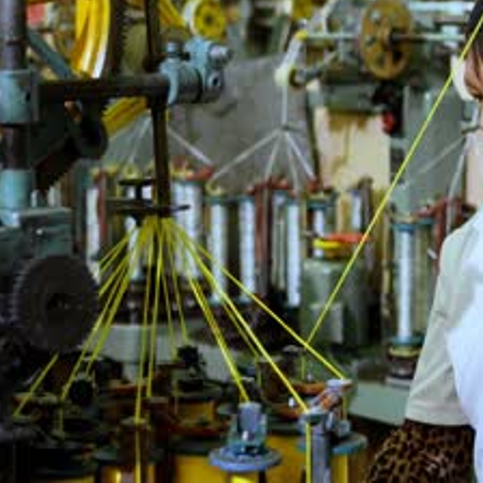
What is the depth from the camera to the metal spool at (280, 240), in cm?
508.6
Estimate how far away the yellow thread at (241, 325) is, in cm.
214.4
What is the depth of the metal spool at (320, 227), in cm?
494.5
